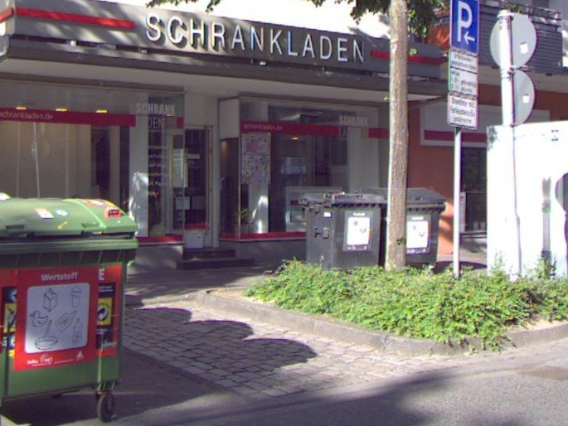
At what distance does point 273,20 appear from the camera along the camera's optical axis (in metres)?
13.9

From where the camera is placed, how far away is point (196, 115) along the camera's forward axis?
1534 centimetres

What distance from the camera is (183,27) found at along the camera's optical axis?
12.6 m

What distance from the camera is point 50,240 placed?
4.96 m

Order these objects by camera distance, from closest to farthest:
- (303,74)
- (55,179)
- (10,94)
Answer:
(10,94)
(303,74)
(55,179)

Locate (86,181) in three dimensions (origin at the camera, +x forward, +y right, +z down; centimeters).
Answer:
(1588, -392, -60)

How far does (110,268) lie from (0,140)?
33.6 ft

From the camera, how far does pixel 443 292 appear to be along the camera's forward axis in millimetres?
8709

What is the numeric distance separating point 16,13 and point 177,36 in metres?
2.72

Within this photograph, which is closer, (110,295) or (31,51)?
(110,295)

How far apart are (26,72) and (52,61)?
0.94 meters

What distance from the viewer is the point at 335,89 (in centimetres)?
1620

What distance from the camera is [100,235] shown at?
5.26 meters

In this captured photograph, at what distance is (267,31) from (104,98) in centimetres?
301

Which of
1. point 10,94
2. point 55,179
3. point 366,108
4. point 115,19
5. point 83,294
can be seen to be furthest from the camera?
point 366,108

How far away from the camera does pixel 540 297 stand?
31.8 ft

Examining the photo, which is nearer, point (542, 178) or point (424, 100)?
point (542, 178)

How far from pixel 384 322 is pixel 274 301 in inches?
68.4

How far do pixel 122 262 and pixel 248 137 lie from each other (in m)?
10.0

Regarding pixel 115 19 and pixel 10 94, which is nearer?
pixel 115 19

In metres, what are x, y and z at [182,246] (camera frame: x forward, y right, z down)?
(14.68, -1.85, 0.58)

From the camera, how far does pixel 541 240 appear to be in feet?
42.8

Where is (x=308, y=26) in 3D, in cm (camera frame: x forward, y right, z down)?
(1435, 40, -312)
